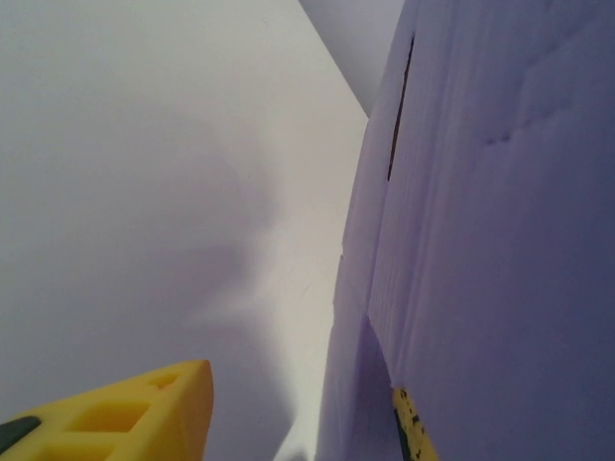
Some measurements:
What is the Euclidean distance between the surface at (191, 174) and the surface at (191, 244) in cm? Around 6.0 cm.
What depth would a depth sensor at the camera report for the surface at (17, 186) in cm? Around 20.1 cm.
For the surface at (191, 244) and the surface at (340, 152), whose distance to the camera is larger? The surface at (340, 152).
What is the depth separation between the surface at (202, 373) and the surface at (191, 174), the farther of the two in cm? Around 21.5 cm.
How far is the surface at (116, 204) from me, looking through this camera in cm? Around 24.1 cm.
